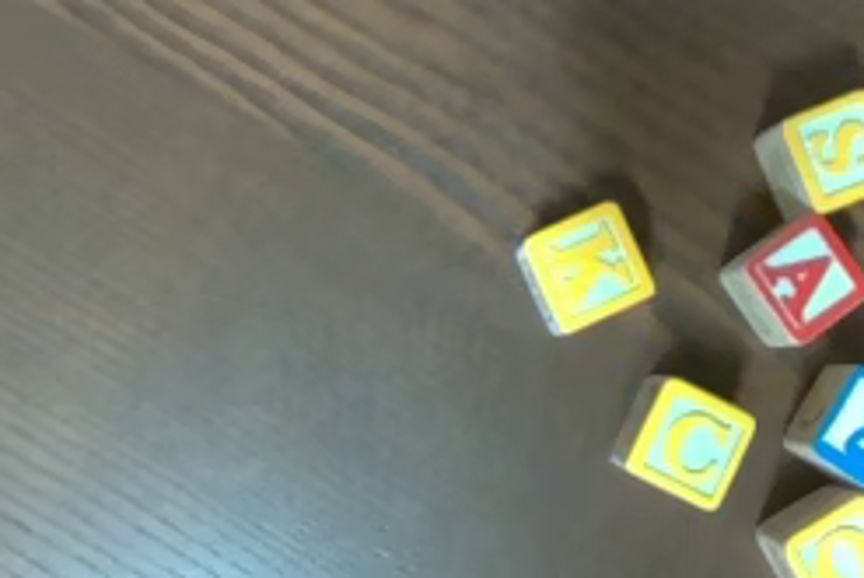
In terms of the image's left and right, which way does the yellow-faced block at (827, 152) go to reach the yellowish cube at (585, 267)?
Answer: left
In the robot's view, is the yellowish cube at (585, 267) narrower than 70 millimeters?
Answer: yes
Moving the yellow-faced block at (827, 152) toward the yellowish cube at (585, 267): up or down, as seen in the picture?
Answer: down
